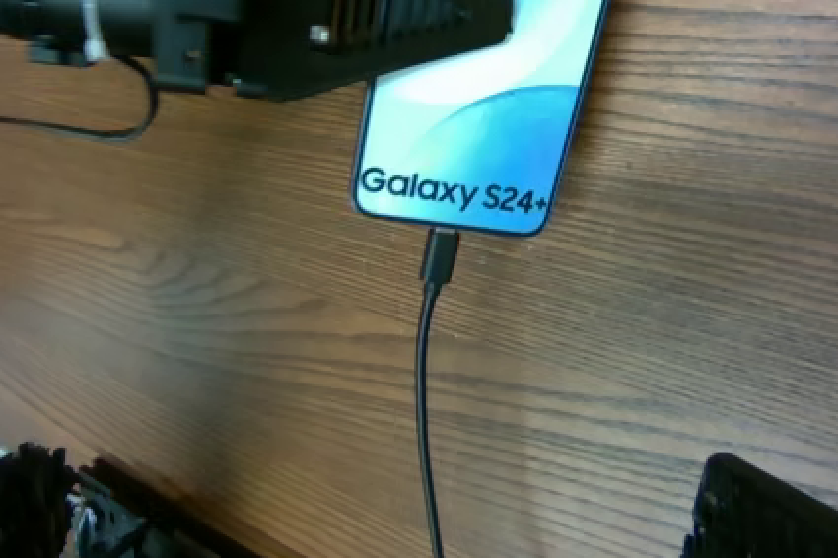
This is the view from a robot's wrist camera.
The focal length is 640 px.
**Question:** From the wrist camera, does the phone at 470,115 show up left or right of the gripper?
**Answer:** Right.

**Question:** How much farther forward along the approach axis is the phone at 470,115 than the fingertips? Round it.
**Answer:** 14 centimetres.

